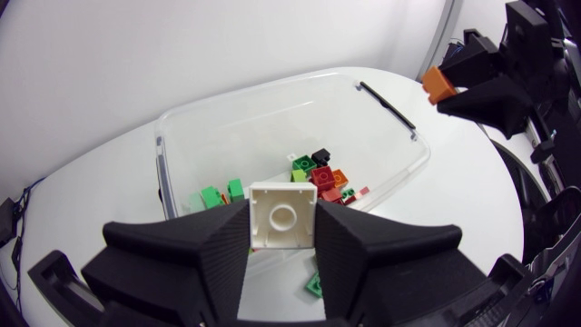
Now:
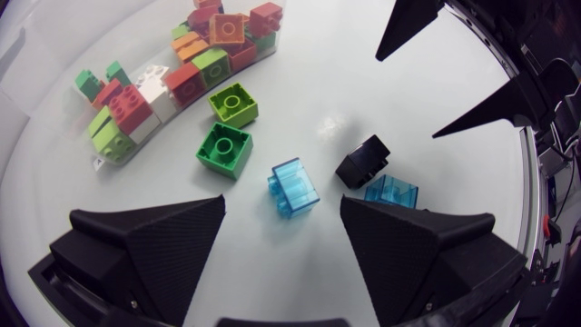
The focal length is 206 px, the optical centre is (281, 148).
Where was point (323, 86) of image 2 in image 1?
hidden
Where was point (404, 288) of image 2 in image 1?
on the gripper
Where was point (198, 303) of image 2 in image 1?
out of view
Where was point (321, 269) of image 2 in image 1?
out of view
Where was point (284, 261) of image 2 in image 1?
out of view
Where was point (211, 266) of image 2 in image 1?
out of view
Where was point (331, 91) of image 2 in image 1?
hidden
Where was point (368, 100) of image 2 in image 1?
hidden
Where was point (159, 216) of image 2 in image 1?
on the gripper
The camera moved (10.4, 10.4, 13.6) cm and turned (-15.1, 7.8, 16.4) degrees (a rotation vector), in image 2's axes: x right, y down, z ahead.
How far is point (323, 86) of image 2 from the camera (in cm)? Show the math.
Same point in image 1: hidden, so can't triangulate
Estimated depth ~ 20.4 cm
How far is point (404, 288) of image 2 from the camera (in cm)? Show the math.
Same point in image 1: it moves with the camera, so can't triangulate
Estimated depth ~ 4.4 cm
